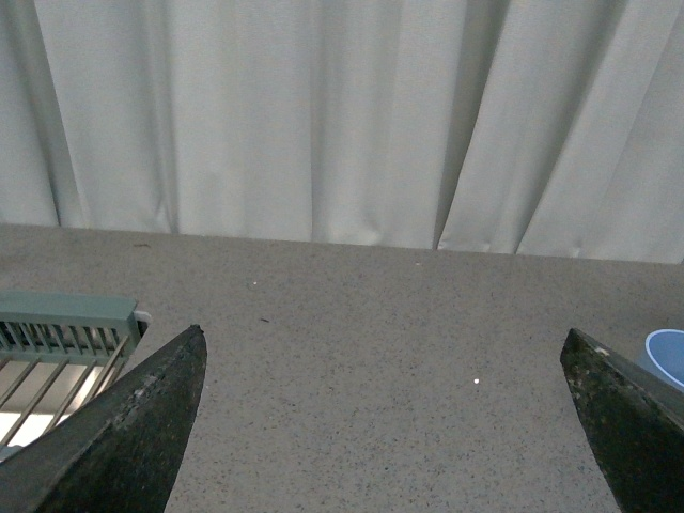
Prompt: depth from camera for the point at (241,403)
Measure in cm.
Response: 40.8

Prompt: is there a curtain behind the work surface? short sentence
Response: Yes, a curtain hangs along the back.

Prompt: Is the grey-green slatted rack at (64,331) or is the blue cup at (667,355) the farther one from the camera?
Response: grey-green slatted rack

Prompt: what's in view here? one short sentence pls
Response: A slatted rack, part of a round blue container, a speckled grey surface, a pale curtain and two dark gripper fingers.

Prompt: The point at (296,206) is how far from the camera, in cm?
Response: 63.4

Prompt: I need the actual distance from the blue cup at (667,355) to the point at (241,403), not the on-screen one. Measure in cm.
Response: 39.7

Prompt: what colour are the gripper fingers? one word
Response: Black

